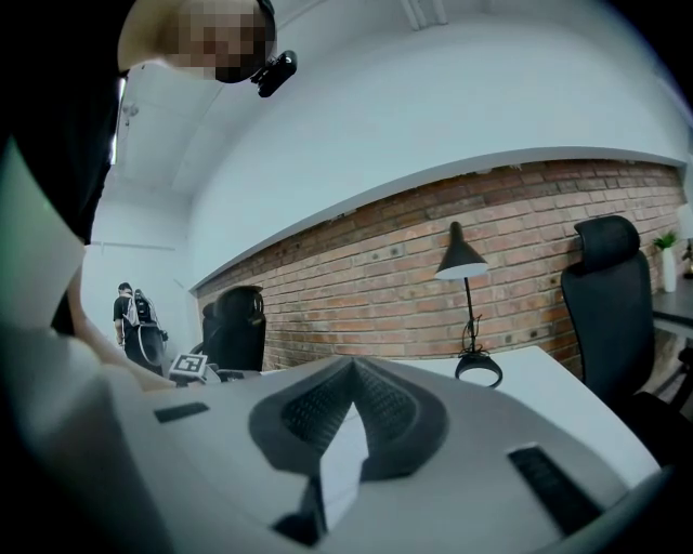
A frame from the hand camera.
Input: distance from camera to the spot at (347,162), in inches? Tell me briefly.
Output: The estimated depth of the spot at (347,162) from the camera is 24.4 in.
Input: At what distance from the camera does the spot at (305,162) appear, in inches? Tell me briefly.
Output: In camera coordinates, the spot at (305,162) has a depth of 28.7 in.
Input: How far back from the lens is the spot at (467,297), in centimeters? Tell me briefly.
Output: Seen from the camera, the spot at (467,297) lies at a depth of 48.5 cm.
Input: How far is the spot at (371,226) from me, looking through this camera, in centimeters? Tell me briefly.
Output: Measured from the camera, the spot at (371,226) is 71.9 cm away.
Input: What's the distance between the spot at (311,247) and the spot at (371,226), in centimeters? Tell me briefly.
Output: The real-world distance between the spot at (311,247) and the spot at (371,226) is approximately 36.1 cm.
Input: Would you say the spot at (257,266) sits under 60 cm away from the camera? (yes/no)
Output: no
